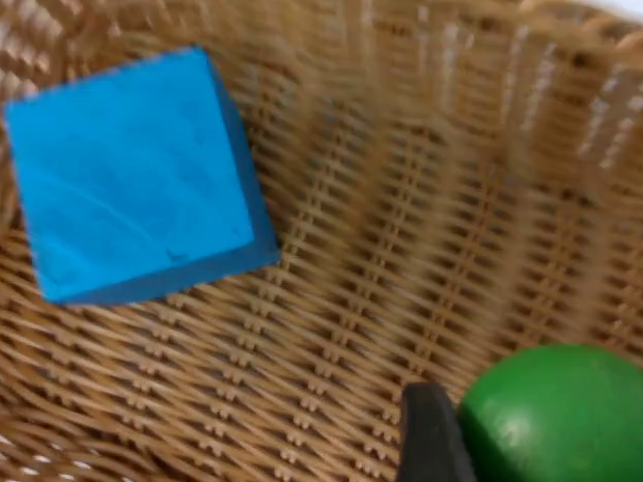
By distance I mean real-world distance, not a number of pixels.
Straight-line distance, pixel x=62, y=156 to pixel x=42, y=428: 8.5 cm.
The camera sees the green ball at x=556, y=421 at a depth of 9.6 cm.
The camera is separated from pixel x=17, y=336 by 19.3 cm.
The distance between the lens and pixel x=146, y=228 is 14.2 cm.
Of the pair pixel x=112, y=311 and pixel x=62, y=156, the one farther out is pixel x=112, y=311.
